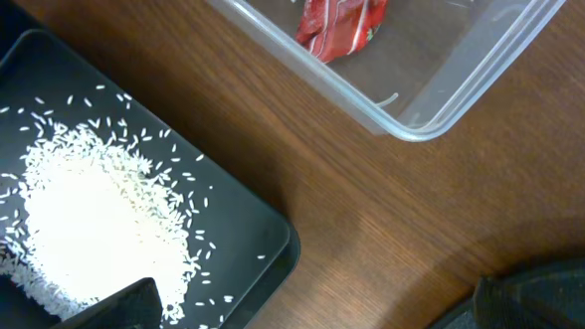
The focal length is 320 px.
* **hand lateral shift for the red wrapper at (x=341, y=23):** 15 mm right
* **fingertip plane to the red wrapper at (x=341, y=23):** 170 mm
* **end-effector offset to the shallow black tray at (x=45, y=73):** 202 mm left, 39 mm up, 175 mm forward
